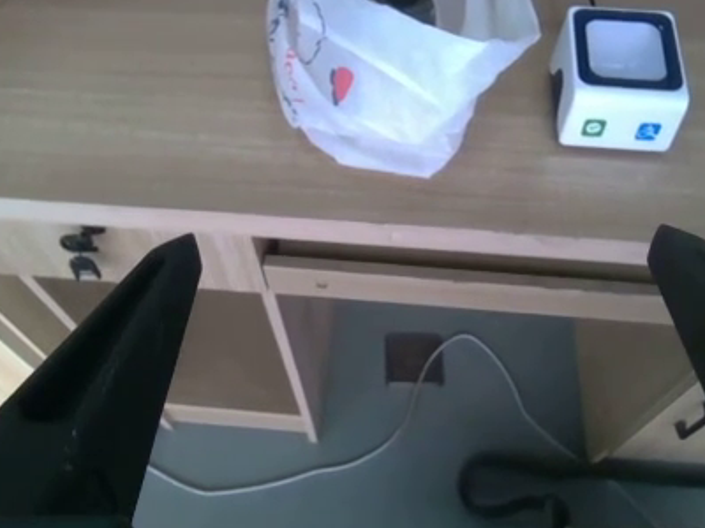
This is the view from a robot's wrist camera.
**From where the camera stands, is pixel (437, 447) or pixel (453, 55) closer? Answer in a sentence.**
I'd say pixel (453, 55).

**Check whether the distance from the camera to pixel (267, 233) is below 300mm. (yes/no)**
no

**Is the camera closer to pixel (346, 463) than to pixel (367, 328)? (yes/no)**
yes

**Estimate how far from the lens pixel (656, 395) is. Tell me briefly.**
754mm, roughly.

